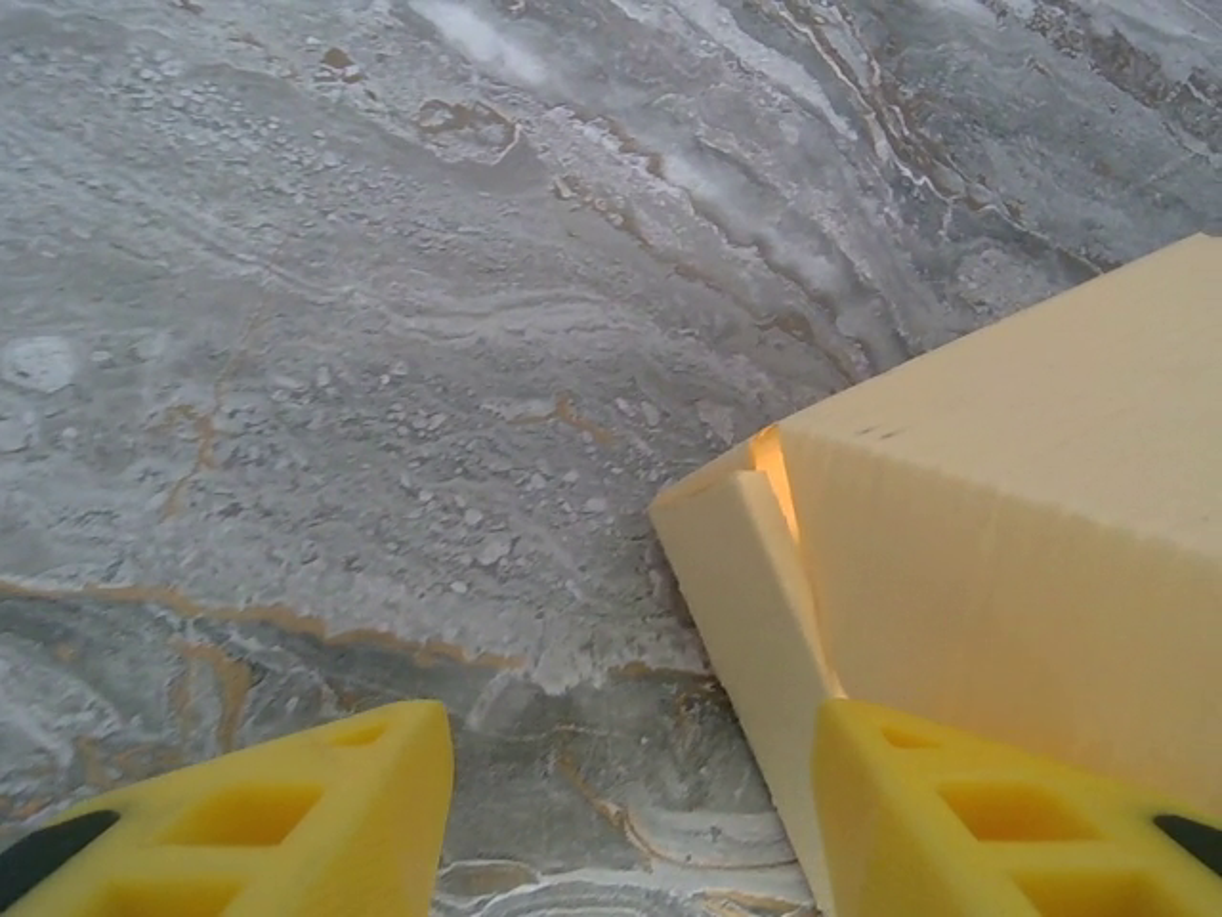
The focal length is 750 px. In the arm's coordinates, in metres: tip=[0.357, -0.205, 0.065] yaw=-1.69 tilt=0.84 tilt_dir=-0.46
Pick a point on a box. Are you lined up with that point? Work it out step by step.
Box: pixel (1012, 535)
Spot straight below the gripper: (539, 734)
Offset right in the picture: about 0.039 m
Offset up in the picture: about 0.023 m
Picture right, in the arm's axes = (cos(yaw), sin(yaw)) = (cos(-1.69), sin(-1.69)) = (-0.119, -0.993)
Picture up, in the arm's axes = (-sin(yaw), cos(yaw)) = (0.993, -0.119)
Move = offset right * picture right + offset up * picture up = 0.039 * (-0.119, -0.993) + 0.023 * (0.993, -0.119) = (0.018, -0.041) m
New position = tip + move = (0.357, -0.205) + (0.018, -0.041) = (0.375, -0.246) m
Length of the move = sqrt(0.018^2 + (-0.041)^2) = 0.045 m
Lined up (within 0.02 m)? 0.045 >= 0.02, so no
